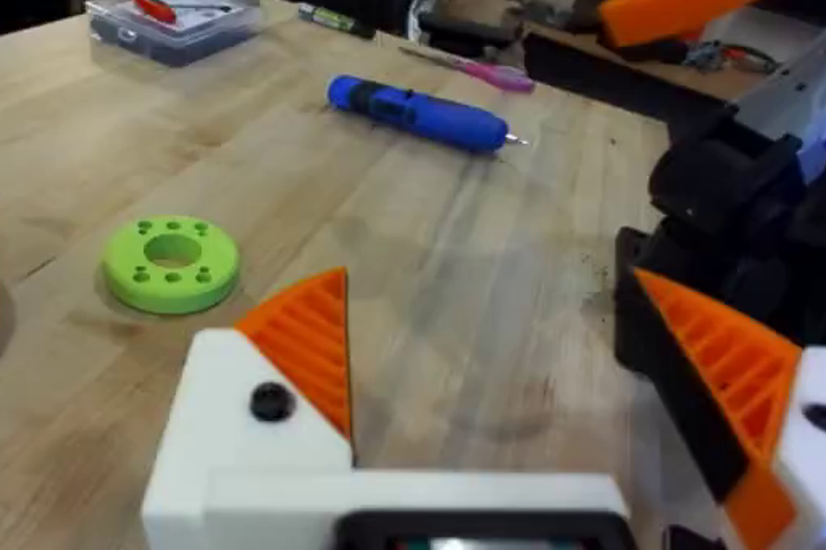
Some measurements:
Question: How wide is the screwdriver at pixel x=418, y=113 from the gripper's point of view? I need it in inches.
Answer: 1.8

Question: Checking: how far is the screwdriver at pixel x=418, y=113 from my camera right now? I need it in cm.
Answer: 64.4

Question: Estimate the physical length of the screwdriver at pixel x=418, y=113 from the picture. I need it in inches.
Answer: 9.8

